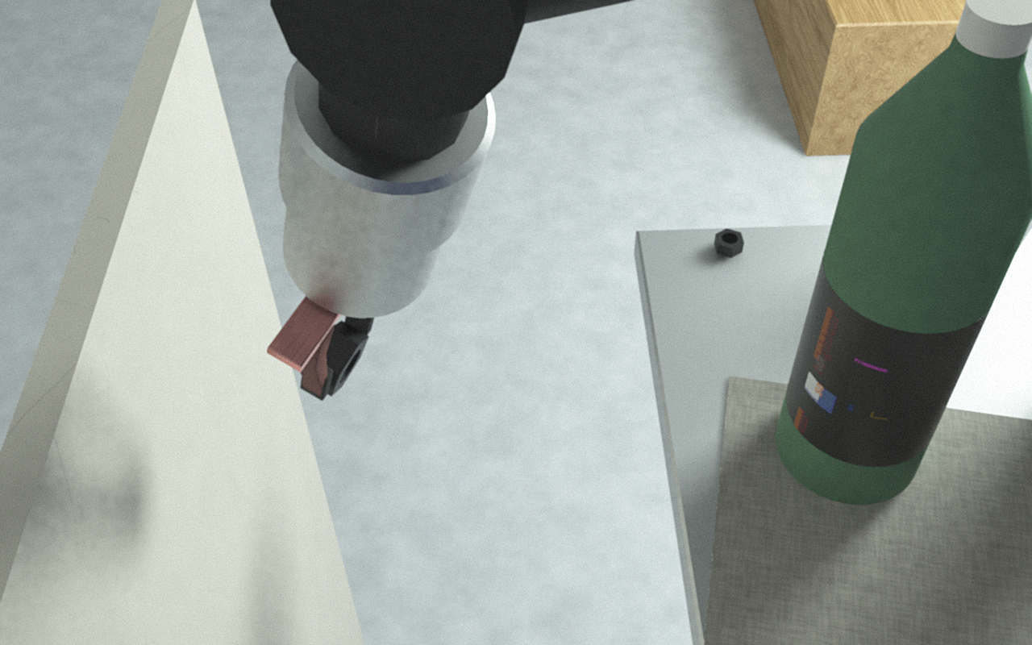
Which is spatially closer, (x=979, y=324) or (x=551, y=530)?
(x=979, y=324)

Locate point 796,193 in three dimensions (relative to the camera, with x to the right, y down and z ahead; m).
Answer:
(0.573, -0.263, 2.199)

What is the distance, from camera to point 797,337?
0.741 m

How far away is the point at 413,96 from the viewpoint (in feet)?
0.986

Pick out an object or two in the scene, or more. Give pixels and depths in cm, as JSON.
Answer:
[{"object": "bottle", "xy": [913, 262], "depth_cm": 50.3}]

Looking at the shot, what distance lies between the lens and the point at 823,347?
0.580 metres

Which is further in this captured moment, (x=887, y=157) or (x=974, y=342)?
(x=974, y=342)

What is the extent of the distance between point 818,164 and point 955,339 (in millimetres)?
1801

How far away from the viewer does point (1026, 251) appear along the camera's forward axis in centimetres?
79.5

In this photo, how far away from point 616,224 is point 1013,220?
1.668 metres

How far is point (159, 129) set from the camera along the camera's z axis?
59.5cm

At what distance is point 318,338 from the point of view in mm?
438

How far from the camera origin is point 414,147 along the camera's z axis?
13.84 inches

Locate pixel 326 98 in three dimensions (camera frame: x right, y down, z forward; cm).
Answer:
(-6.1, -7.3, 34.9)

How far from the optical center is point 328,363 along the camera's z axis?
53.9 centimetres

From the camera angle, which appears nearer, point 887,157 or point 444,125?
point 444,125

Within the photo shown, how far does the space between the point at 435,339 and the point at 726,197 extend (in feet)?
2.256

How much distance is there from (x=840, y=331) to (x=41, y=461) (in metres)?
0.386
